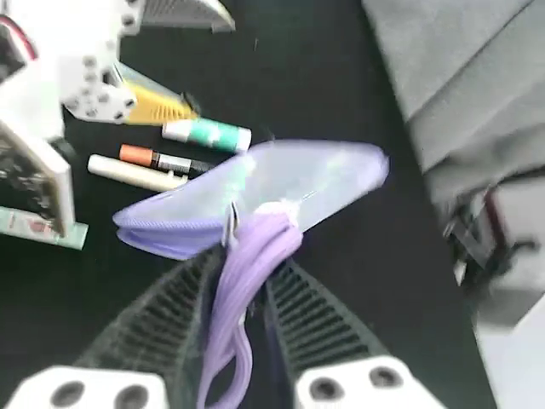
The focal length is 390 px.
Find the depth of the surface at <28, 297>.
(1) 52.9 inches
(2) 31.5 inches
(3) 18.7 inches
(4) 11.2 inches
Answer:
4
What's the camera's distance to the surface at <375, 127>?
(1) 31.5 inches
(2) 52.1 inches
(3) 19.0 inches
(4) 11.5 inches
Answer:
3
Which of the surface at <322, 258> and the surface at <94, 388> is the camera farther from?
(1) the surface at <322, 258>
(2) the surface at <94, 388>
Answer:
1
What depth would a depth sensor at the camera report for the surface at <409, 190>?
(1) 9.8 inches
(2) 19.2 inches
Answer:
2
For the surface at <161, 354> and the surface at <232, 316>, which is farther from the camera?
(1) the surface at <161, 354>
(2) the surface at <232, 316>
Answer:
2
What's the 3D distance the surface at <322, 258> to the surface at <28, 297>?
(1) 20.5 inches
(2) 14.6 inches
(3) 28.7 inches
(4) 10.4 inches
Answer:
4
